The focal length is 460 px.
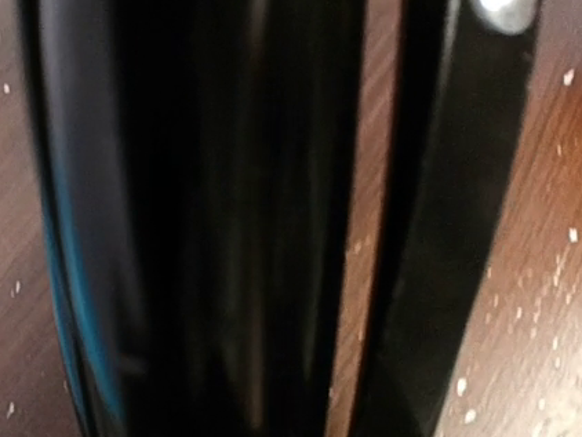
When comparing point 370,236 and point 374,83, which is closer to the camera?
point 370,236

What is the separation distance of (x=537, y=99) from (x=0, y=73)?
26.6cm

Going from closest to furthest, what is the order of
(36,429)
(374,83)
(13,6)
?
(36,429) → (374,83) → (13,6)

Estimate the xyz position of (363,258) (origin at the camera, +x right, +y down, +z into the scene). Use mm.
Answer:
(24, 13, 152)

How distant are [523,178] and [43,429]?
7.75 inches

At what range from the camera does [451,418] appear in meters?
0.128

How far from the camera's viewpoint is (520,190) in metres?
0.155

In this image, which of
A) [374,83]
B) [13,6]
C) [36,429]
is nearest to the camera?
[36,429]

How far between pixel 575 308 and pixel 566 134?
0.232 ft

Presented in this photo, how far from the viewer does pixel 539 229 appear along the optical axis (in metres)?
0.148

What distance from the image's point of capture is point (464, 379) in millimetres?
132

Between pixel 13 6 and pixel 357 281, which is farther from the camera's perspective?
pixel 13 6

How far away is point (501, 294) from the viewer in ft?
0.463

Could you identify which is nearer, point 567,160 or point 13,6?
point 567,160

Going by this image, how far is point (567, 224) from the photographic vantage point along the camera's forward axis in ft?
0.484

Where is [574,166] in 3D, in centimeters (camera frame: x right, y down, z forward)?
(11.0, -2.1, 15.6)

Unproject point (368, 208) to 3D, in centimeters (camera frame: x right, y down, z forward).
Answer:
(2.7, -0.3, 15.8)

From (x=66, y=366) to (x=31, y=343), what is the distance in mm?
22

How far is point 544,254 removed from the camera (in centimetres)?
14.4

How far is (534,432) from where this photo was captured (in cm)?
12.2

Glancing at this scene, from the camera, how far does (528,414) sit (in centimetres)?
12.5

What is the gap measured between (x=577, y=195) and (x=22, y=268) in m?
0.217

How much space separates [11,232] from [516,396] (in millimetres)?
200
